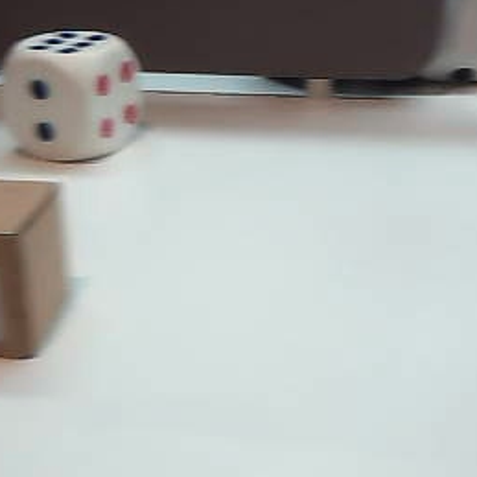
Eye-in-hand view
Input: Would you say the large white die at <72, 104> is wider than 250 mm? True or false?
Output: false
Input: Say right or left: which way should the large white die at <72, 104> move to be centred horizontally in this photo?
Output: right
